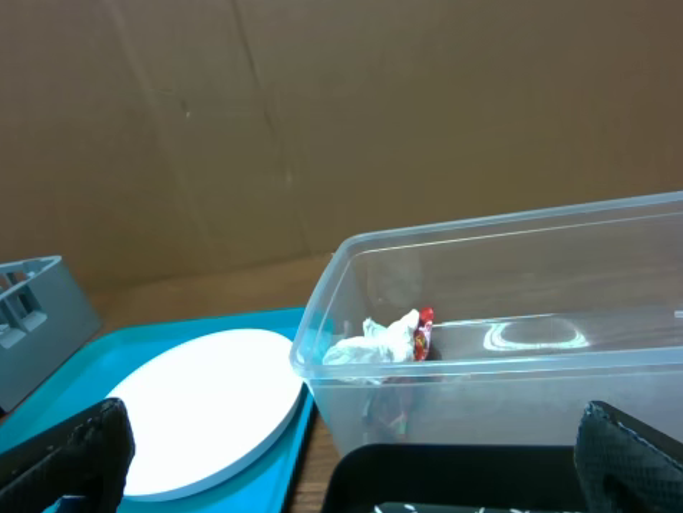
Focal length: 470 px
Could you estimate how far point <597, 53> is from the camera? -> Looks like 48.7 cm.
How far away from the viewer does point <520, 170> sit? -> About 55.4 cm from the camera.
Let me check the distance from point <273, 187> to point <55, 364>. -> ~32.6 cm
